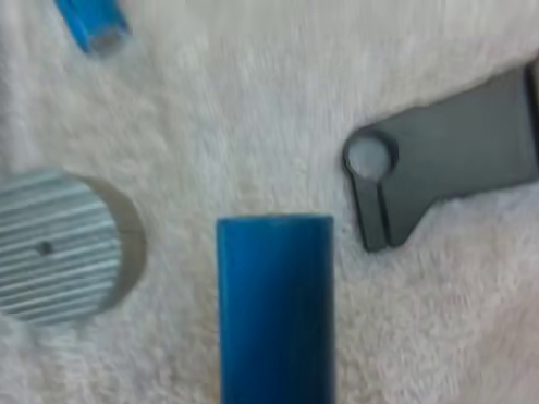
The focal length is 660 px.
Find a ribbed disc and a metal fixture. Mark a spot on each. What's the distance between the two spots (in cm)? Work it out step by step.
Ribbed disc: pixel (45, 242), depth ≈ 20.9 cm
Metal fixture: pixel (480, 141), depth ≈ 20.5 cm
Offset in the image plane ≈ 13.9 cm
Depth offset = 20.9 - 20.5 = 0.4 cm
Distance = √(offset in the image plane² + depth offset²) = √(13.9² + 0.4²) = 13.9 cm
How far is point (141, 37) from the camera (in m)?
0.226
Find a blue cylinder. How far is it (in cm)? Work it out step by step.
Position in the image: (274, 258)
Edge pixels: (221, 370), (334, 368)
Size in pixels = √((334 - 221)² + (370 - 368)²) = 113 px
Actual size ≈ 1.5 cm
Depth = focal length · actual size / size in pixels = 660 · 1.5 / 113 = 8.8 cm
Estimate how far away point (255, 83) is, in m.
0.223
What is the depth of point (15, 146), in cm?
23.5
